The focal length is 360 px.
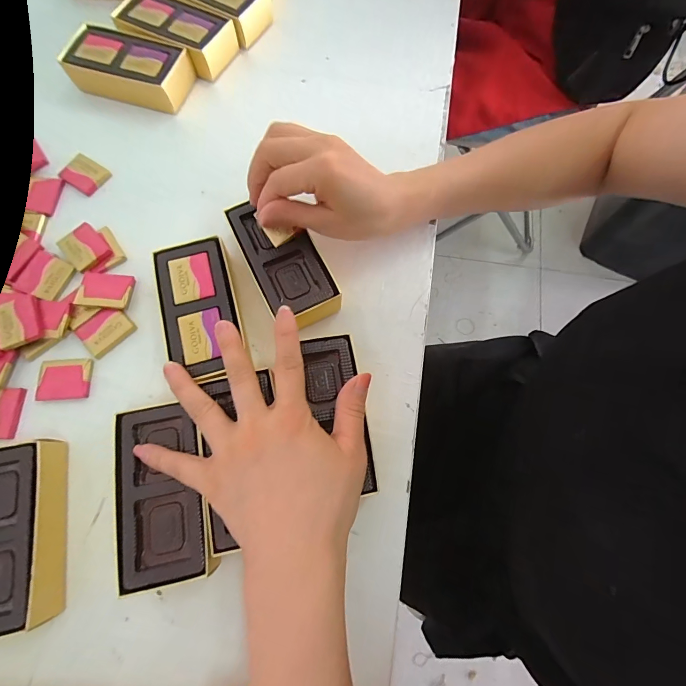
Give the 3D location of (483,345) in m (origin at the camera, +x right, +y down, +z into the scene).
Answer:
(0.199, 0.004, 0.507)

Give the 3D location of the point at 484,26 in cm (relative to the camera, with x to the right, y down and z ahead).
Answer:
(24.7, -55.2, 62.2)

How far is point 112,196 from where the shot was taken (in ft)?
1.12

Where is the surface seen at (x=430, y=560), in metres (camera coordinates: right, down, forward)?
(0.102, 0.255, 0.419)

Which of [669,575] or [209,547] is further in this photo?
[669,575]

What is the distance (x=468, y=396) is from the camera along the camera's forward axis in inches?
17.01

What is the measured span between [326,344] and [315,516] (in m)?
0.12

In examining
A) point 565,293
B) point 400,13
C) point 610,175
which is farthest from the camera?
point 565,293

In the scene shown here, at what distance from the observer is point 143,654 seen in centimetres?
23.5

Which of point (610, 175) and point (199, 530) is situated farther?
point (610, 175)

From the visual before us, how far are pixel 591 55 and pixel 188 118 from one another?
24.65 inches

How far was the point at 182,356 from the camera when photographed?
0.27 metres

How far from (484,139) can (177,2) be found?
562 mm

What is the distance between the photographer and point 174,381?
0.25 metres

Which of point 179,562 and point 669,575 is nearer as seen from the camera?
point 179,562

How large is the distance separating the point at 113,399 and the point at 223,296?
4.71 inches

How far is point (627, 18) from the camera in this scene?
0.51 meters

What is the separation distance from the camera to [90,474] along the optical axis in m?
0.27

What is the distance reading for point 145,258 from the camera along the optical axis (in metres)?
0.33

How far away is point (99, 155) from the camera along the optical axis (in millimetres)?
353

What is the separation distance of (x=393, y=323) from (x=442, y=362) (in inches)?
7.57

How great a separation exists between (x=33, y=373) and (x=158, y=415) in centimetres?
12.9

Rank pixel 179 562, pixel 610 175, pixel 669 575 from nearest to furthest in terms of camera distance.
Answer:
pixel 179 562
pixel 669 575
pixel 610 175
